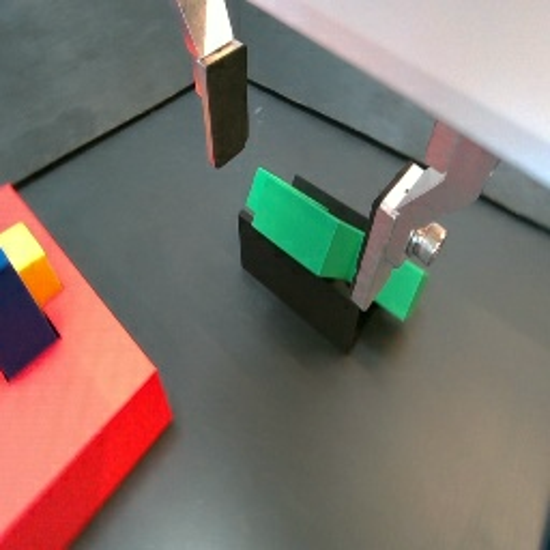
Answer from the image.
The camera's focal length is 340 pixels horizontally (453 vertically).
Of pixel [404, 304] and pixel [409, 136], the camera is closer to pixel [404, 304].
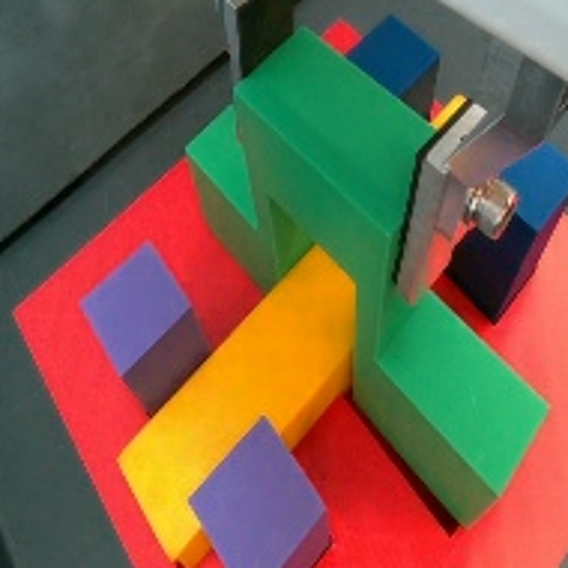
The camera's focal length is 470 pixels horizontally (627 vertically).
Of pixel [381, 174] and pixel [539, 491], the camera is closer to pixel [381, 174].
